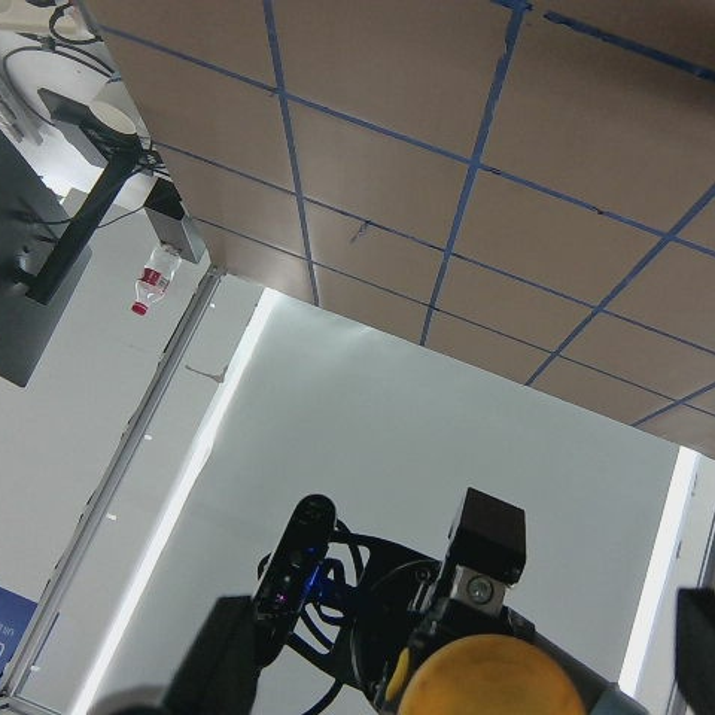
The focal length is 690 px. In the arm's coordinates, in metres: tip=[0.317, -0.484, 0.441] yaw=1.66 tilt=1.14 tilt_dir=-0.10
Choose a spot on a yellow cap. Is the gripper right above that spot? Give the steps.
Yellow cap: pixel (481, 674)
Where the gripper would land: (461, 609)
Offset right in the picture ≈ 0.009 m
Offset up in the picture ≈ -0.002 m
Picture right, in the arm's axes = (cos(yaw), sin(yaw)) = (cos(1.66), sin(1.66)) = (-0.089, 0.996)
Picture up, in the arm's axes = (-sin(yaw), cos(yaw)) = (-0.996, -0.089)
Move = offset right × picture right + offset up × picture up = 0.009 × (-0.089, 0.996) + (-0.002) × (-0.996, -0.089) = (0.001, 0.009) m
New position = tip + move = (0.317, -0.484) + (0.001, 0.009) = (0.318, -0.475) m
Distance to move = √(0.001² + 0.009²) = 0.009 m
Lined up (within 0.02 m)? 0.009 < 0.02, so yes
